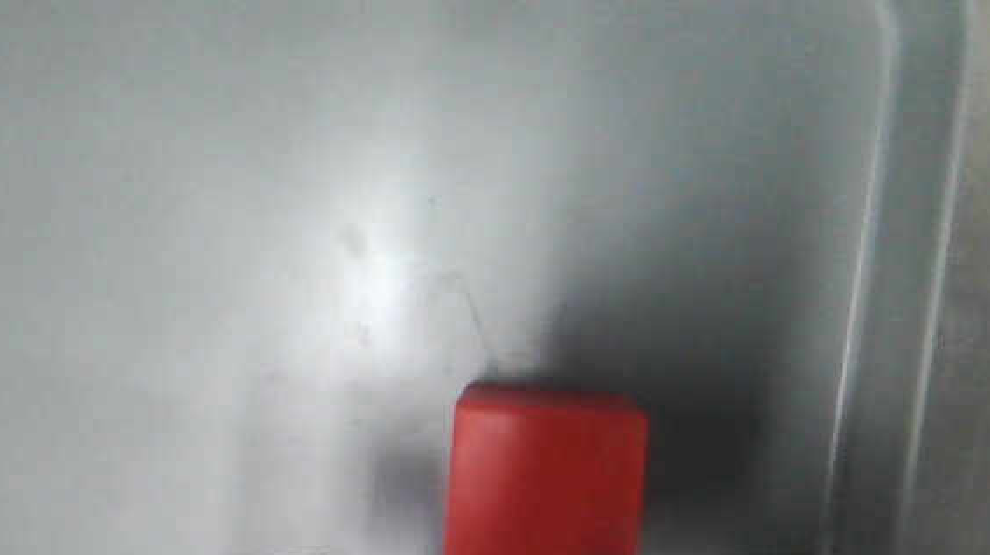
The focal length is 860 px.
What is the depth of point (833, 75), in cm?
17.6
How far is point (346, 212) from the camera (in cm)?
18.4
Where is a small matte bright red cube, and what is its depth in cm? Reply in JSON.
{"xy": [543, 507], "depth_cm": 15.4}
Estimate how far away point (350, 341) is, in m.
0.187
